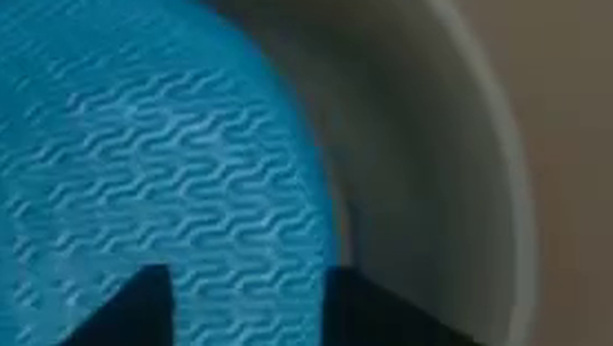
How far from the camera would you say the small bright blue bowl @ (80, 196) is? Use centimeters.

Roughly 13.4 cm.

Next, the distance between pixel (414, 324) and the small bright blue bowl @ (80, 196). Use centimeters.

Roughly 7.4 cm.

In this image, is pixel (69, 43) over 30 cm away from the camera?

Nope.

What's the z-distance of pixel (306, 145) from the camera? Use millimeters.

Roughly 127 mm.

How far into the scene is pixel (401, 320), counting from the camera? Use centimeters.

Roughly 8.9 cm.

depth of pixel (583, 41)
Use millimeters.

Roughly 199 mm.

